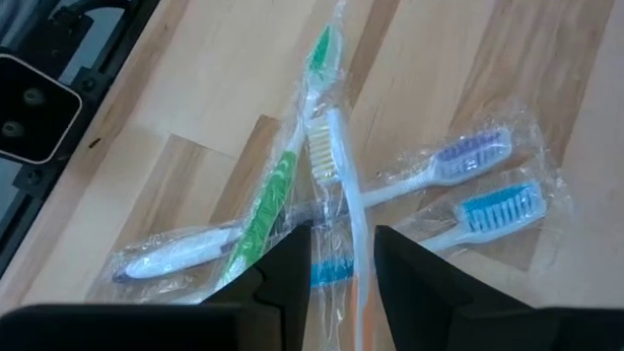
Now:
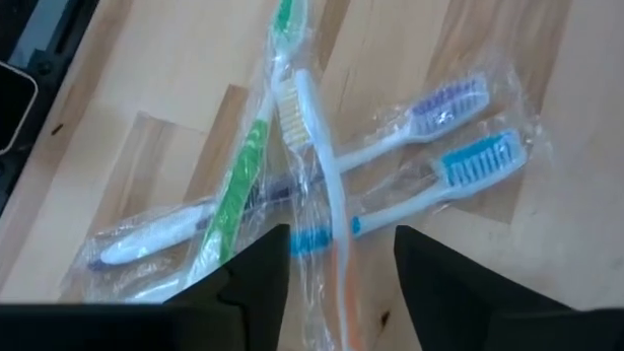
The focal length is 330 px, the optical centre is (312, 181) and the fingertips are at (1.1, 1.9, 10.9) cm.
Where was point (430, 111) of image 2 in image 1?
[455, 158]
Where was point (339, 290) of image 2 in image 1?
[357, 323]
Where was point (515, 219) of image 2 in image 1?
[533, 268]
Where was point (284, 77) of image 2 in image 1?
[316, 114]
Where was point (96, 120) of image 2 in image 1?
[131, 138]
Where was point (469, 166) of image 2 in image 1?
[490, 214]
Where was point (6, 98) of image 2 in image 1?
[52, 112]
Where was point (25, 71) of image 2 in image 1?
[72, 88]
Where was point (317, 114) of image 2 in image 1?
[345, 152]
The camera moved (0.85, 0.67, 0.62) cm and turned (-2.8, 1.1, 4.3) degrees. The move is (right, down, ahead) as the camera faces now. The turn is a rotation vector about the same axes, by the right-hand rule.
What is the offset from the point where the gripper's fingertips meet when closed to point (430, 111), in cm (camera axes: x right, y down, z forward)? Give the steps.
In image 1: (455, 158)
Lens distortion: small
With the camera's turn undone = (455, 158) rotated by (2.8, -1.1, -4.3) degrees = (446, 132)
Disparity in y = 132 - 111 = 21 px
Pixels from centre = 132 - 181 = -49 px
Depth = (focal length * move down - pixels from centre * move ahead) / disparity = (330 * 0.67 - (-49) * 0.62) / 21 = (221.1 - (-30.38)) / 21 = 251.48 / 21 = 12.0 cm
Right of the camera = (x - centre x) * depth / focal length = (430 - 312) * 12.0 / 330 = 4.3 cm
Down from the camera = (y - centre y) * depth / focal length = (111 - 181) * 12.0 / 330 = -2.5 cm
From the fingertips = (right, down, depth) - fingertips = (4.3, -2.5, 12.0) - (1.1, 1.9, 10.9) = (3.2, -4.4, 1.1) cm
Would closing now pinch that exact spot? no
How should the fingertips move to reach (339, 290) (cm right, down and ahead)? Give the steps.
In image 1: (357, 323)
Lens distortion: small
With the camera's turn undone = (357, 323) rotated by (2.8, -1.1, -4.3) degrees = (359, 301)
Disparity in x = 359 - 339 = 20 px
Pixels from centre = 359 - 312 = 47 px
Depth = (focal length * move right - pixels from centre * move ahead) / disparity = (330 * 0.85 - 47 * 0.62) / 20 = (280.5 - 29.14) / 20 = 251.36 / 20 = 12.6 cm
Right of the camera = (x - centre x) * depth / focal length = (339 - 312) * 12.6 / 330 = 1.0 cm
Down from the camera = (y - centre y) * depth / focal length = (290 - 181) * 12.6 / 330 = 4.2 cm
From the fingertips = (right, down, depth) - fingertips = (1.0, 4.2, 12.6) - (1.1, 1.9, 10.9) = (-0.1, 2.3, 1.7) cm
Would closing now pinch that exact spot? no
